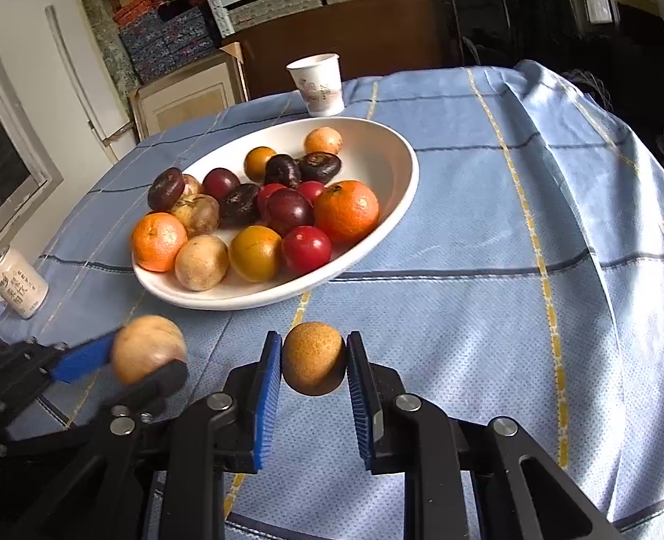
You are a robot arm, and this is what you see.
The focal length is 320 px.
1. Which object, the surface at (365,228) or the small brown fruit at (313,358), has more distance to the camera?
The surface at (365,228).
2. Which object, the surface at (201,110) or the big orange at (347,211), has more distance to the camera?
The surface at (201,110).
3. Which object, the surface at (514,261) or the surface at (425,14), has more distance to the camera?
The surface at (425,14).
